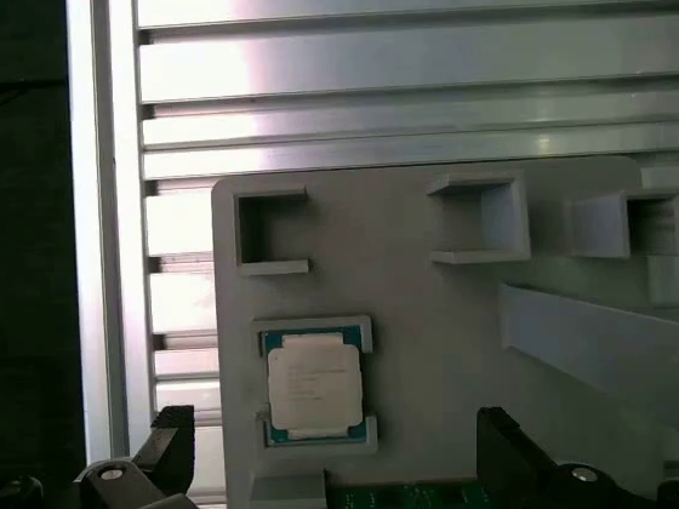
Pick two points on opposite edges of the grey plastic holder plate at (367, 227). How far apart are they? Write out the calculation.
Actual size ≈ 16.1 cm
Edge pixels: (431, 166), (445, 477)
Apparent size = √((445 − 431)² + (477 − 166)²) = 311 px
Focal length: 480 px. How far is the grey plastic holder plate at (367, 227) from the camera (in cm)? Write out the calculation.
Distance from the camera = focal length × actual size / apparent size = 480 × 16.1 / 311 = 24.8 cm
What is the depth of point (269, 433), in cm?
23.6
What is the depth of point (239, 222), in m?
0.21
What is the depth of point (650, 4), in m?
0.26
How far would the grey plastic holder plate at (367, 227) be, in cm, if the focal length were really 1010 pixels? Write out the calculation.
Distance from the camera = focal length × actual size / apparent size = 1010 × 16.1 / 311 = 52.3 cm
